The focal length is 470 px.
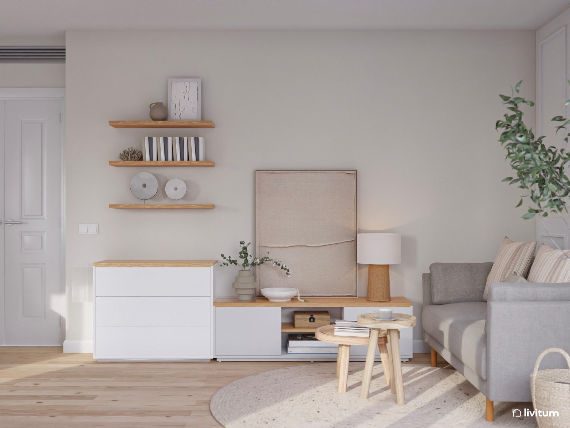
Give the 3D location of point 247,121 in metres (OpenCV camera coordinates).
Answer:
(-0.32, -0.80, 4.06)

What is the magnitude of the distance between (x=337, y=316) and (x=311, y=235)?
76cm

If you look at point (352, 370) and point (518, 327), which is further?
point (352, 370)

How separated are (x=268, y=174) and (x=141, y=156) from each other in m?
1.07

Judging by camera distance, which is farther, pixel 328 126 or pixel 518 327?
pixel 328 126

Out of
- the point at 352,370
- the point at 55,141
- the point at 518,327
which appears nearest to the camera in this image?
the point at 518,327

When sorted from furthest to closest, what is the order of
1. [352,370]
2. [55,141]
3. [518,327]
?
[55,141], [352,370], [518,327]

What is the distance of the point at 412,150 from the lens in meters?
4.05

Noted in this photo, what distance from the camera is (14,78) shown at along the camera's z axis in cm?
424

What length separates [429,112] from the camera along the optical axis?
13.3 feet

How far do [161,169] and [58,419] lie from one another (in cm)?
211

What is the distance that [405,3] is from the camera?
351 centimetres

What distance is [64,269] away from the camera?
167 inches

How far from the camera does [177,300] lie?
365 cm

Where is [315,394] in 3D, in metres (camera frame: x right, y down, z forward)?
(0.19, 1.12, 2.94)

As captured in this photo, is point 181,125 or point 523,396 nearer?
point 523,396

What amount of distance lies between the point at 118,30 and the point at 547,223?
12.8 feet

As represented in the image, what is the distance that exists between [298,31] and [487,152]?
1.92m

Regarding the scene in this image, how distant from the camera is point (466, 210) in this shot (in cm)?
405

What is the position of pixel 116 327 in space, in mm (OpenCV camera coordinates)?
(-1300, 877, 3650)

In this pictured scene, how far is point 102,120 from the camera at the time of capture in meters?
4.06

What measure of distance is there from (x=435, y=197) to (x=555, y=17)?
1.67 meters

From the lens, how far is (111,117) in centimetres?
406
